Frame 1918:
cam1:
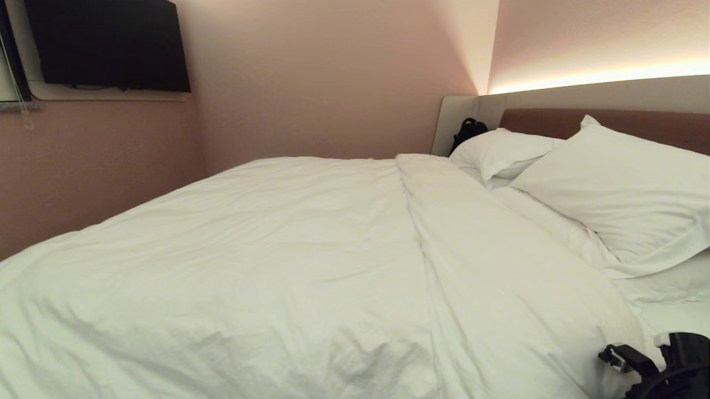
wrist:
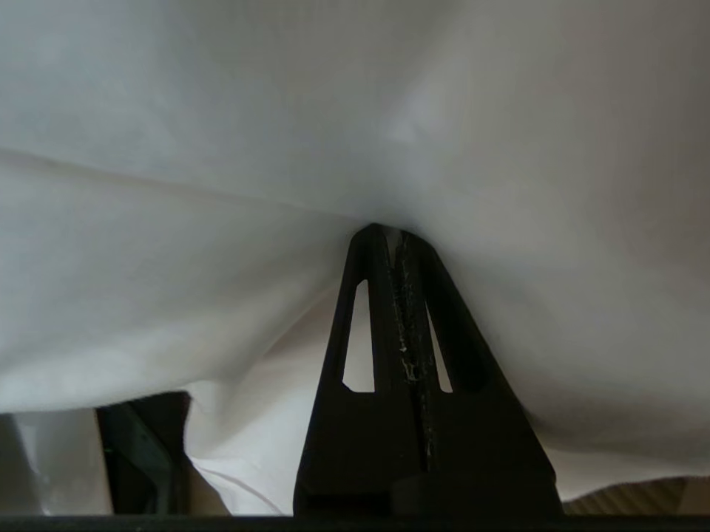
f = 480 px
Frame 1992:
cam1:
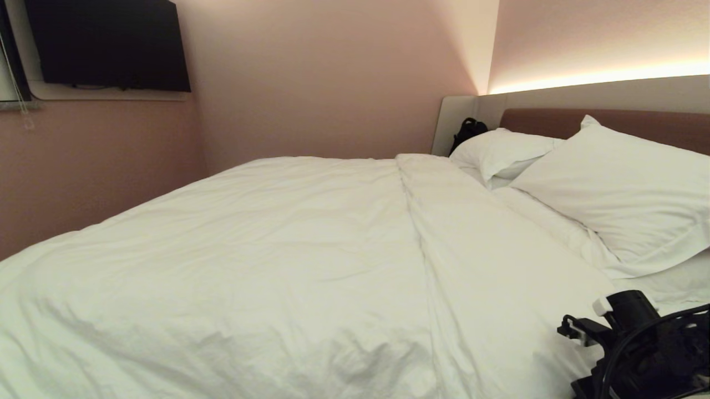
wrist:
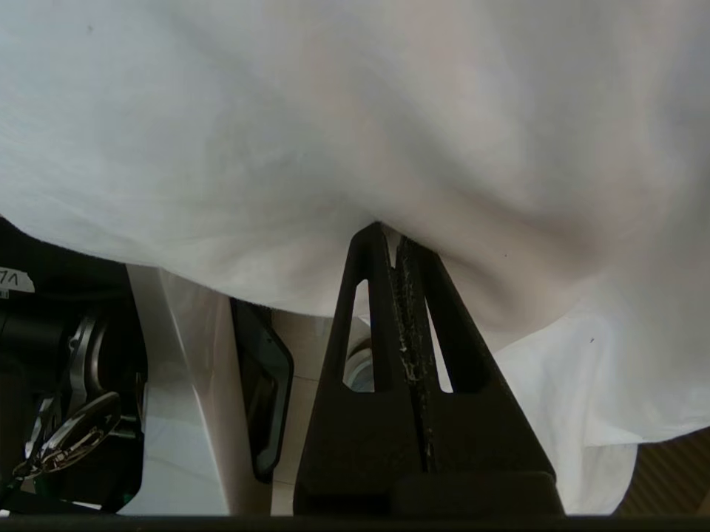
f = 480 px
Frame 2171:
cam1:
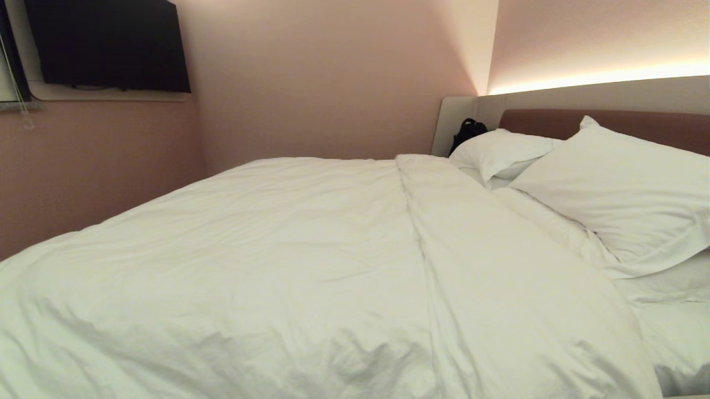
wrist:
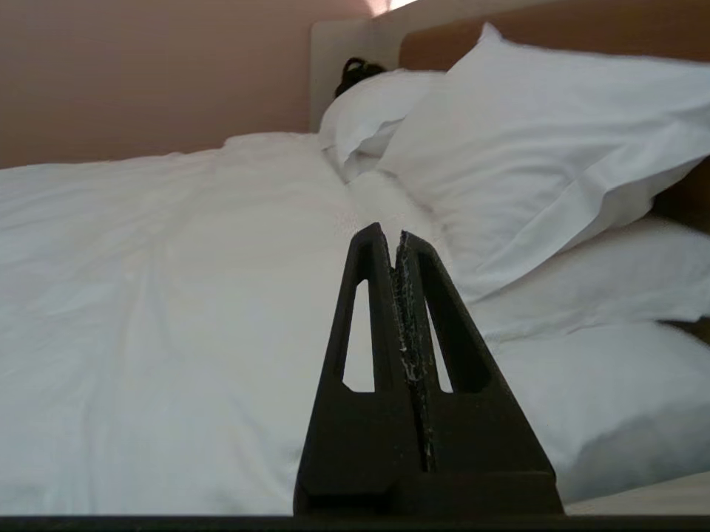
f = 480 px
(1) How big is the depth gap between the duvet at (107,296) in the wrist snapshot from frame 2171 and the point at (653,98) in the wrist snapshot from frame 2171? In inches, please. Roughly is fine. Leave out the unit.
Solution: 6
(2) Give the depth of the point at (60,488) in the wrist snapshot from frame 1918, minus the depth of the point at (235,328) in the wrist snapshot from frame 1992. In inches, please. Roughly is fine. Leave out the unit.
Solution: -4
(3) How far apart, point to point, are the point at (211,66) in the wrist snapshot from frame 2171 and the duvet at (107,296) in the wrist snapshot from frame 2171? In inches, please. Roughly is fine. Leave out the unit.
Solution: 79
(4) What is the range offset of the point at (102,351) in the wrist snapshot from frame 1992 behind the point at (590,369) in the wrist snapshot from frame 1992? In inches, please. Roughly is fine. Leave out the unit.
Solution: 14
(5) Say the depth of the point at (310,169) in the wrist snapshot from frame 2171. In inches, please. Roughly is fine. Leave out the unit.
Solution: 49
